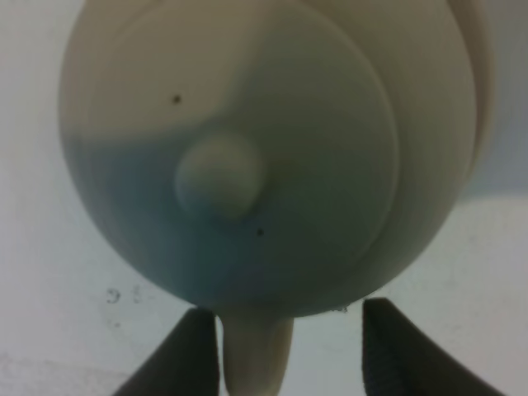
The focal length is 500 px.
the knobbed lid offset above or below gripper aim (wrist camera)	up by 4.4 centimetres
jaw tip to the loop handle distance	1.2 centimetres
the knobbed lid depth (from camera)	8.6 centimetres
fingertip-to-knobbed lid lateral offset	left by 1.1 centimetres
